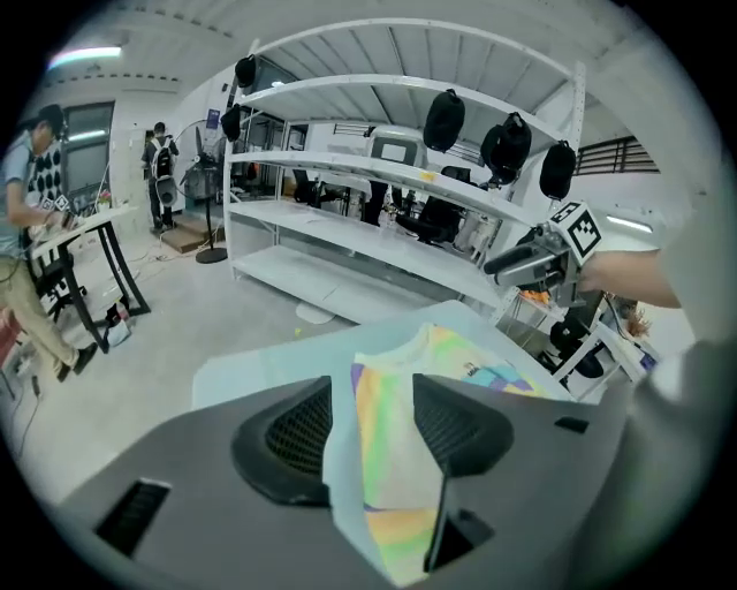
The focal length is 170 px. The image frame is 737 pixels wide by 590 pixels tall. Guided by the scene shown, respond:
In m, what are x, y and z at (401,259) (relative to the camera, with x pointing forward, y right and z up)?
(0.849, 0.160, 0.170)

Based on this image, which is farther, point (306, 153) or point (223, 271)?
point (223, 271)

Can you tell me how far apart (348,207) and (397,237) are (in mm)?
2322

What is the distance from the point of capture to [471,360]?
0.914 ft

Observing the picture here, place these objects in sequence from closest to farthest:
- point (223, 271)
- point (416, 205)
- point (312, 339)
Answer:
point (312, 339)
point (223, 271)
point (416, 205)

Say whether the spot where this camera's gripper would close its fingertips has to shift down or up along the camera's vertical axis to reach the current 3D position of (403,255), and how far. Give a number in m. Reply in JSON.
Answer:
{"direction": "up", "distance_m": 0.256}

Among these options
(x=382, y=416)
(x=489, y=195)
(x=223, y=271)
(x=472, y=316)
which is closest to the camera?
(x=382, y=416)

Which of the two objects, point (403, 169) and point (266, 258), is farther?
point (266, 258)

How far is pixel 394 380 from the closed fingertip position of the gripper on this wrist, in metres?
0.14

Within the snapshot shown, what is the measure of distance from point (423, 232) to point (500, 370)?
4.820ft

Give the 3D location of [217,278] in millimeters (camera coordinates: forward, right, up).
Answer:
(1303, -1418, 144)

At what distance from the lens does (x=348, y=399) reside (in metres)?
0.20

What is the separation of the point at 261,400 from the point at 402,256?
0.87 m

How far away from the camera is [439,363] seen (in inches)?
10.94

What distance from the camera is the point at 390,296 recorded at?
1.39 m

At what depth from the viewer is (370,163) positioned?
0.66 metres

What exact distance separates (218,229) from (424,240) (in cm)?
263.4

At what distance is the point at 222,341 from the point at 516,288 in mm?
1642

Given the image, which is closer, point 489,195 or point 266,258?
point 489,195

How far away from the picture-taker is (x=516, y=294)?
2.300 ft

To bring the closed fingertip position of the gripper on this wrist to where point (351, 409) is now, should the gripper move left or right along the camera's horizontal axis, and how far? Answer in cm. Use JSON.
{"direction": "left", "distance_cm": 2.9}

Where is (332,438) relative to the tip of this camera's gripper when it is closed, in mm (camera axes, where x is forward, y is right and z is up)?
(45, -49, -105)

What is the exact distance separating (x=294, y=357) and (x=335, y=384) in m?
0.07

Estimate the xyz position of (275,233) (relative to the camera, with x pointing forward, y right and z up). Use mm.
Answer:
(1681, -1009, 653)

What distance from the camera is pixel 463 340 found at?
1.070ft

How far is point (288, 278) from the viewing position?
4.183ft

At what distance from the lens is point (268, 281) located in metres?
1.22
